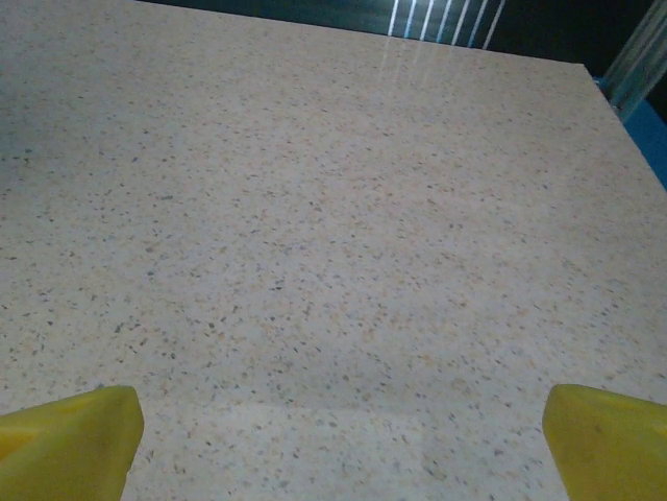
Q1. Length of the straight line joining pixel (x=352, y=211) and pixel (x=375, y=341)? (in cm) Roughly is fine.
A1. The distance is about 10 centimeters.

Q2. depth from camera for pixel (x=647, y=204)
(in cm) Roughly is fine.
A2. Roughly 33 centimeters.

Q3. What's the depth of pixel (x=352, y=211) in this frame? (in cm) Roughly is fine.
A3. Maybe 28 centimeters.

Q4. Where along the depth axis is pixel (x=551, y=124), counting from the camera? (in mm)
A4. About 384 millimeters.

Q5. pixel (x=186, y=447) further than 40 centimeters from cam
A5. no

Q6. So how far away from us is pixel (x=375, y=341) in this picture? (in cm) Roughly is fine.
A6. I'd estimate 23 centimeters.

